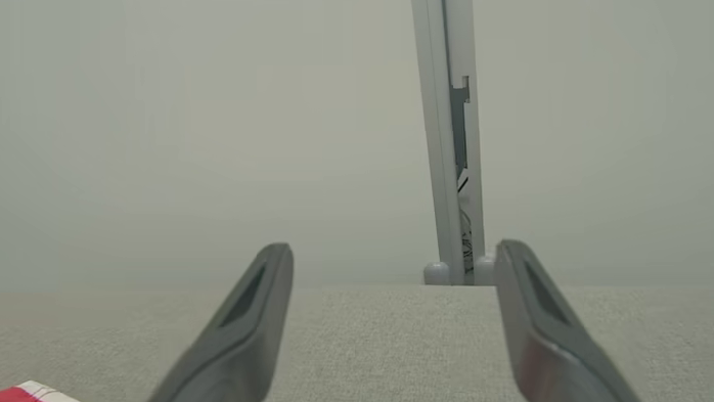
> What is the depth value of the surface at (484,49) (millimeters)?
626 mm or so.
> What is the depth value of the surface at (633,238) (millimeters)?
659 mm or so.
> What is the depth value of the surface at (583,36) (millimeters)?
587 mm or so.
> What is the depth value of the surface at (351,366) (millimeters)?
343 mm or so.
